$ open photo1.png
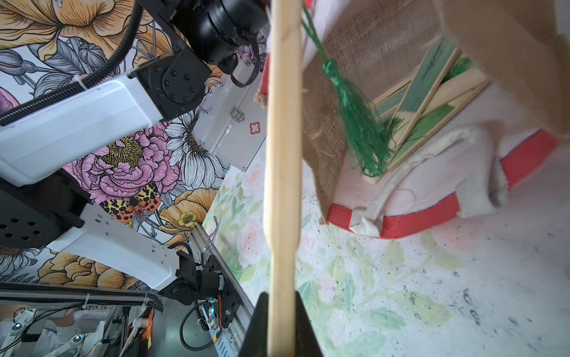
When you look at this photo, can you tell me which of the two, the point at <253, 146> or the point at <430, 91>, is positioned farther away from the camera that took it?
The point at <253, 146>.

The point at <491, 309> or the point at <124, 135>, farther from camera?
The point at <124, 135>.

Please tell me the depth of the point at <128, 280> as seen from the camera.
Roughly 67.4 cm.

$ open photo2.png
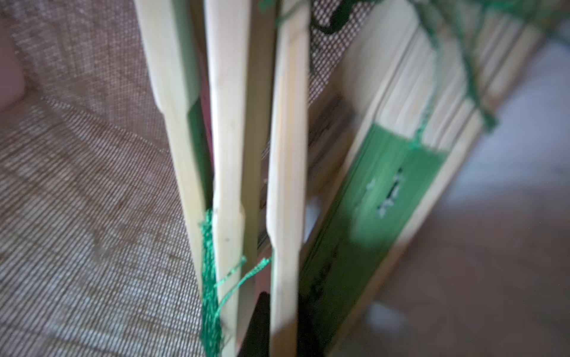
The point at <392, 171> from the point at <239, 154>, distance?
Roughly 5.1 cm.

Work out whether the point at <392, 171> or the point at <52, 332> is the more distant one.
The point at <52, 332>.

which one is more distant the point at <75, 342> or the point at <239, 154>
The point at <75, 342>.

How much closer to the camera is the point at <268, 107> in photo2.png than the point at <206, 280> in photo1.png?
40.6 cm.

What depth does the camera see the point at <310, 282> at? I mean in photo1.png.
Roughly 34.1 cm.

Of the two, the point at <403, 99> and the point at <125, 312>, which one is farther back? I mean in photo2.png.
The point at <125, 312>.

